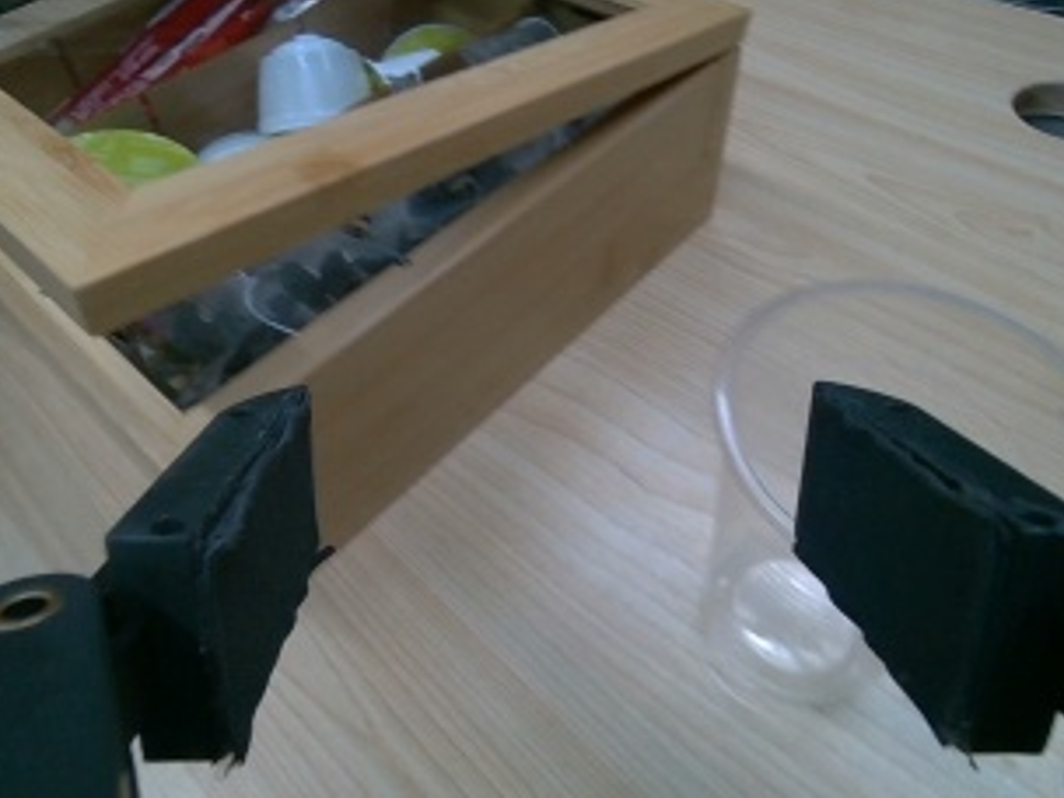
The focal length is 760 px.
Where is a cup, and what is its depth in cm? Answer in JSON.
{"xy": [316, 71], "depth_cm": 27.5}
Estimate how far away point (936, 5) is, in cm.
41.2
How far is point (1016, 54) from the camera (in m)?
0.378
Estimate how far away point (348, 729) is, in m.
0.199
